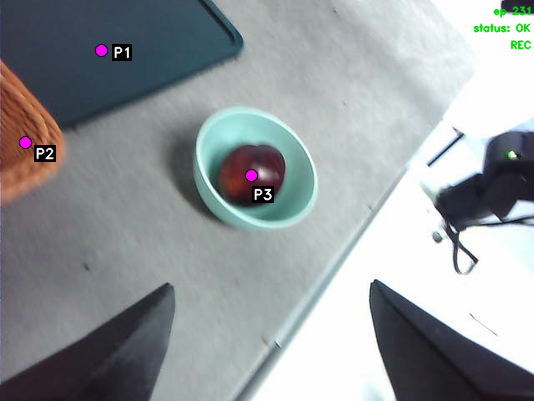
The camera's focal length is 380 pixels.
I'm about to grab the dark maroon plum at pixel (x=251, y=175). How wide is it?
~2.4 inches
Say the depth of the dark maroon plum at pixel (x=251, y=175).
~13.2 inches
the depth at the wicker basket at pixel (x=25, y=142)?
~10.0 inches
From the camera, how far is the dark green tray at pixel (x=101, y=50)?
~14.5 inches
